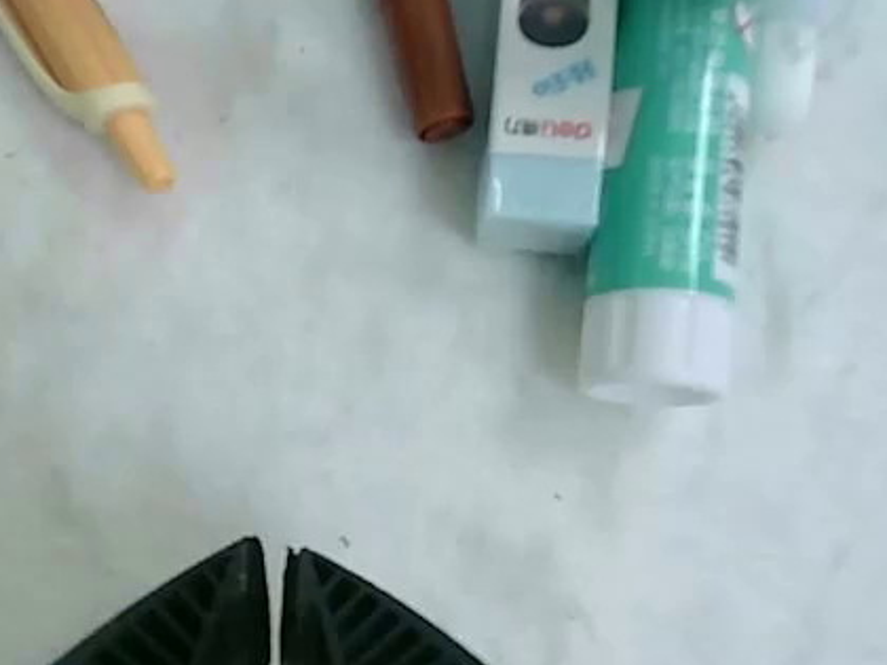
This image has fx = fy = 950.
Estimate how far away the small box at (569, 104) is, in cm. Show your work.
Physical span ≈ 1.5 cm
Endpoints: (492, 96), (611, 109)
Span in pixels = √((611 − 492)² + (109 − 96)²) = 120 px
Depth = focal length × physical span ÷ span in pixels = 950 × 1.5 ÷ 120 = 11.9 cm
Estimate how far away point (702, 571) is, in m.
0.131
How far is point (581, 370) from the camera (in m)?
0.125
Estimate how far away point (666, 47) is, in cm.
12.1
